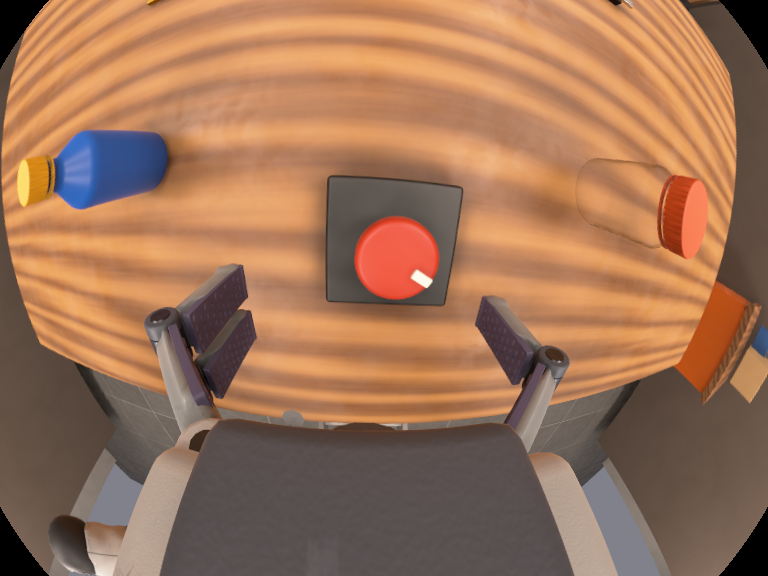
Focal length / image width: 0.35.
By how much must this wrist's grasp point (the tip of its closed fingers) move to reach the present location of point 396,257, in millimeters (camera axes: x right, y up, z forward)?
(17, 26, 12)

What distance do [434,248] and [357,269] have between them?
4.4 centimetres

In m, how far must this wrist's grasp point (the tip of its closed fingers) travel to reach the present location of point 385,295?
0.024

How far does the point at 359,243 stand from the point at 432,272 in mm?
44

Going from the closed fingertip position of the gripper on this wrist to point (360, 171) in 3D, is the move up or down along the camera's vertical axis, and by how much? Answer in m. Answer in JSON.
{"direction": "up", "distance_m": 0.094}

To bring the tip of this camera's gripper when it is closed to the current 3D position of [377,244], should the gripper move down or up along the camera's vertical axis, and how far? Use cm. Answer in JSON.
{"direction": "up", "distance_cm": 3.3}

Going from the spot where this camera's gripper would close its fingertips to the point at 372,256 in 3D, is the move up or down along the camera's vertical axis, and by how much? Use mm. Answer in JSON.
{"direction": "up", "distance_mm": 27}

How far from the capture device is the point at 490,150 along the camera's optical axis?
17.7 cm

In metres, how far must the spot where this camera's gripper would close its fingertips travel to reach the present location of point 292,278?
0.104

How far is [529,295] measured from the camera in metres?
0.233

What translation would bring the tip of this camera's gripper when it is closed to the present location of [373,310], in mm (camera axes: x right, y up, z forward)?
(1, -9, 95)

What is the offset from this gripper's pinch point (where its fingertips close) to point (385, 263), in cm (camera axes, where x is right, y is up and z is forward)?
(1.1, 2.3, 1.3)

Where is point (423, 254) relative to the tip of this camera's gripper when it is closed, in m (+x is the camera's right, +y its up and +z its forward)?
(0.032, 0.028, 0.012)

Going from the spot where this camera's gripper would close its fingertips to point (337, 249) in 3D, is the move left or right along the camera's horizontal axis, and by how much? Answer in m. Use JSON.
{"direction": "left", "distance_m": 0.021}

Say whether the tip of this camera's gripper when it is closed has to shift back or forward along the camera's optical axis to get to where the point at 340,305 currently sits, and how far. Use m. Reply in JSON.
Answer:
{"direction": "forward", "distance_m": 0.091}

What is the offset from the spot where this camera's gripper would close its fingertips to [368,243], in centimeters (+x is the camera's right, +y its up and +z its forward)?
(0.2, 3.3, 0.8)

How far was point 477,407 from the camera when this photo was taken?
0.970 feet

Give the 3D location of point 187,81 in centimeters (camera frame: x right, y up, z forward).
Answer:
(-16.3, 17.1, 13.0)

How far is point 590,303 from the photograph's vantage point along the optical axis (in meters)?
0.245

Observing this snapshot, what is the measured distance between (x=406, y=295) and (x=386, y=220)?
45 mm
